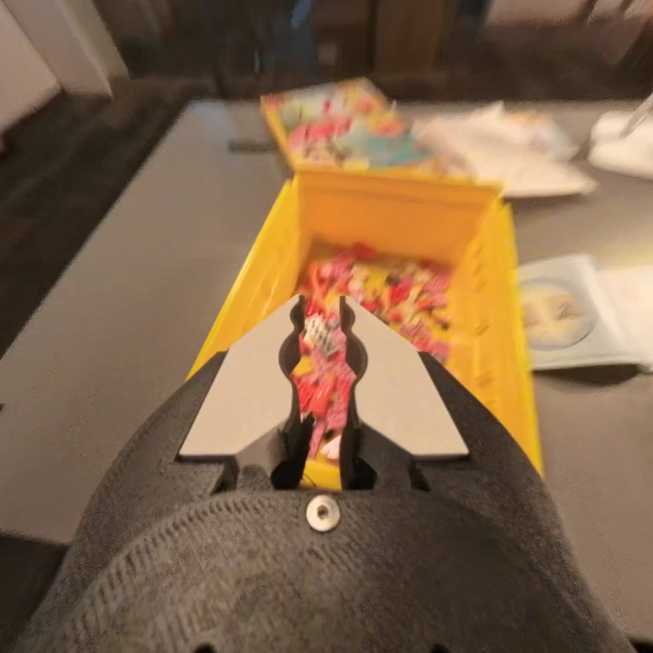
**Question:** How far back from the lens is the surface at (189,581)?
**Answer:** 4.2 cm

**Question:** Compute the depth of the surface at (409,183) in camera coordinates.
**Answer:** 28.4 cm

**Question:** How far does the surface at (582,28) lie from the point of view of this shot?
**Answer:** 255.4 cm

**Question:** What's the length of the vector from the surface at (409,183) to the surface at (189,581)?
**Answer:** 32.4 cm

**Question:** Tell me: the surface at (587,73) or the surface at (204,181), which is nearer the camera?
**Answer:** the surface at (204,181)

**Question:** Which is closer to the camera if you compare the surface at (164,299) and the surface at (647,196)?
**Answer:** the surface at (164,299)

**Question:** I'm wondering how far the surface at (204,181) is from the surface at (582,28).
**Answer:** 418.5 cm

